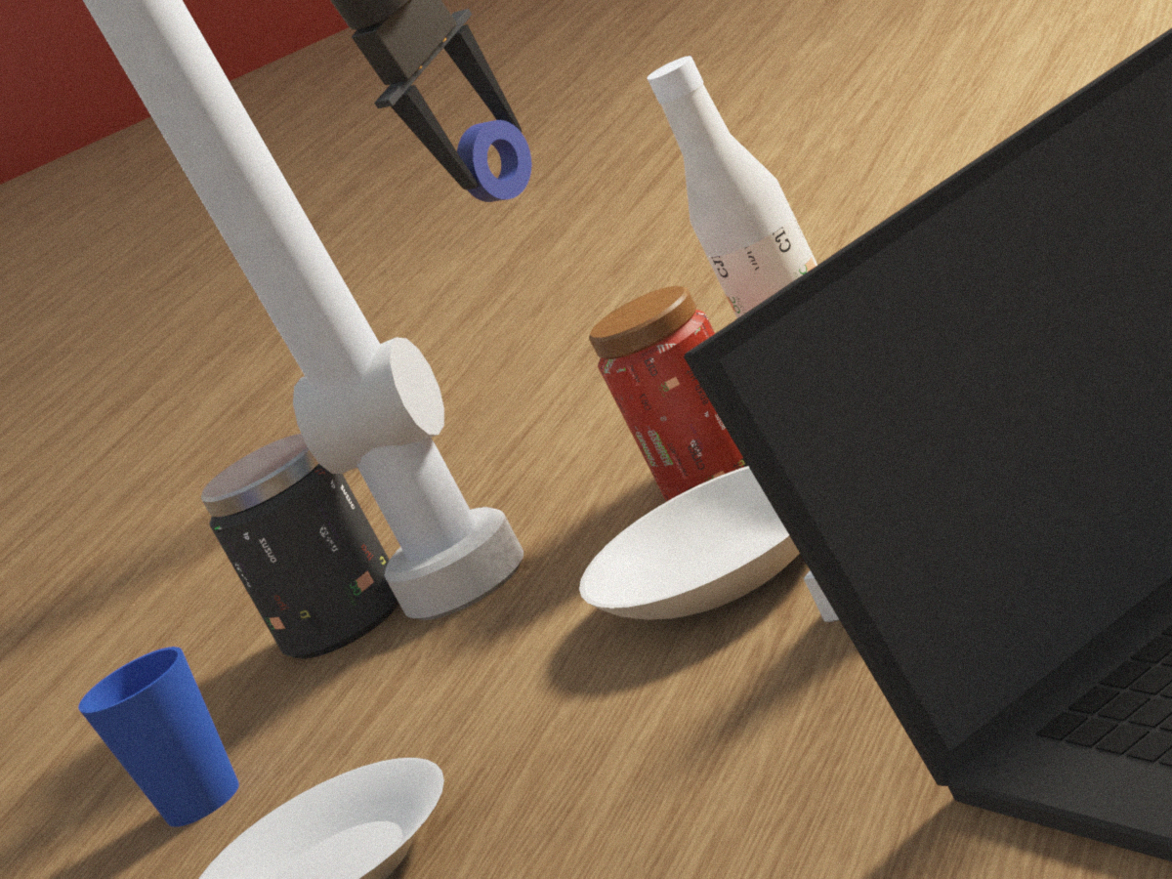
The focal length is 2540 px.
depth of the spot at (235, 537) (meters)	1.59
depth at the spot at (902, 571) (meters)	1.05
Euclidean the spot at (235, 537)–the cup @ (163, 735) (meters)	0.19
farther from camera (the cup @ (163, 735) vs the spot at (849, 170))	spot at (849, 170)
